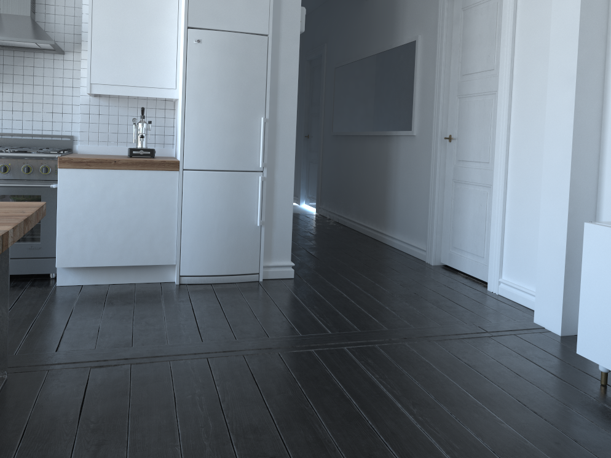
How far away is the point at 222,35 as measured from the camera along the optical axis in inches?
145

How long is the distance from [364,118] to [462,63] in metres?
1.94

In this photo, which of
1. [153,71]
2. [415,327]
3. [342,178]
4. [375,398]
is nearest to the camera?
[375,398]

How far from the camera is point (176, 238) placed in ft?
12.7

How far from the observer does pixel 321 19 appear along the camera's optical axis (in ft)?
25.4

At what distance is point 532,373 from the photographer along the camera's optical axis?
2.66m

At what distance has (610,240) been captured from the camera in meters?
2.37

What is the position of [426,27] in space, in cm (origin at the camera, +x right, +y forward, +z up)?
(113, 487, 188)

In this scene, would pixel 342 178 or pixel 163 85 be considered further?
pixel 342 178

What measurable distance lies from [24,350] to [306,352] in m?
1.35

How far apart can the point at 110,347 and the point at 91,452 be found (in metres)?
0.91

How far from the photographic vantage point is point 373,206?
20.1ft

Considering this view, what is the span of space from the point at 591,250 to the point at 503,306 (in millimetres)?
1311

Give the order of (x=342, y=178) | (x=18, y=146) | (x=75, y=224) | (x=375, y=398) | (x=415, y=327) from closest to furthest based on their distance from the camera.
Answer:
(x=375, y=398) → (x=415, y=327) → (x=75, y=224) → (x=18, y=146) → (x=342, y=178)

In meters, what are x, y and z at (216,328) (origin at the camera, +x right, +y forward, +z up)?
(-0.49, 3.07, -0.54)

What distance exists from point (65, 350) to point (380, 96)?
4.21m

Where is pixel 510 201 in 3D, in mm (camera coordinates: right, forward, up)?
(1455, 3846, 193)

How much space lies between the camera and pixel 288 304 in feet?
11.7

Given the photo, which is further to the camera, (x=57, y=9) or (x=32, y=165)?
(x=57, y=9)

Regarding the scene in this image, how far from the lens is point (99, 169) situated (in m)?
3.63

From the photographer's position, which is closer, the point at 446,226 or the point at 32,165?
the point at 32,165

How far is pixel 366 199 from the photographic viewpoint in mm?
6310

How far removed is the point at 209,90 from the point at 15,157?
54.3 inches
